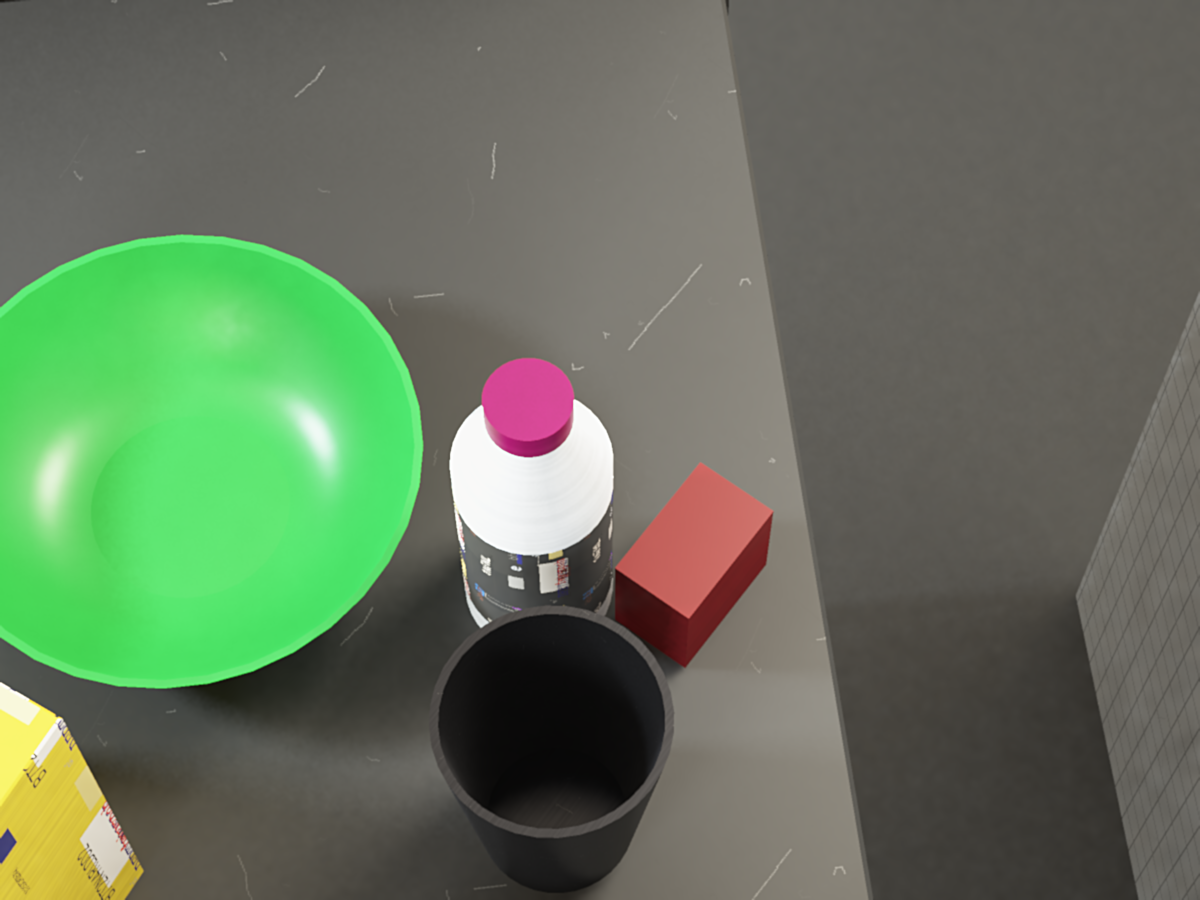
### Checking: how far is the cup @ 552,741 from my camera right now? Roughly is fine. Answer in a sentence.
The estimated depth of the cup @ 552,741 from the camera is 100 cm.

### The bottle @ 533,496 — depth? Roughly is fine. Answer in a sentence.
The z-distance from the camera to the bottle @ 533,496 is 91 cm.

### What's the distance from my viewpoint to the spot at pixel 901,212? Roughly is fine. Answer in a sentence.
From the viewpoint of this photo, the spot at pixel 901,212 is 209 cm away.

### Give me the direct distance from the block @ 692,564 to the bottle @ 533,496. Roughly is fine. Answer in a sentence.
The block @ 692,564 and the bottle @ 533,496 sit about 9 cm from each other.

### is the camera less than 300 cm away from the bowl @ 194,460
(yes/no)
Yes.

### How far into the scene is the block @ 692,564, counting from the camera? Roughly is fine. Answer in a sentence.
The photo places the block @ 692,564 at a depth of 98 cm.

